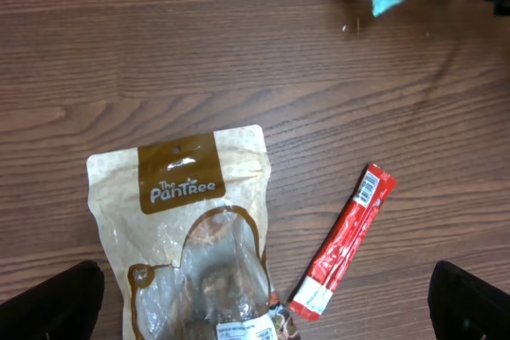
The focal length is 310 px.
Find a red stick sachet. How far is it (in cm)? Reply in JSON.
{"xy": [333, 258], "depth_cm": 28.7}
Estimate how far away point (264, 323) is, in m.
0.254
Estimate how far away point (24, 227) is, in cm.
25.8
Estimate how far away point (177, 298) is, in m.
0.257
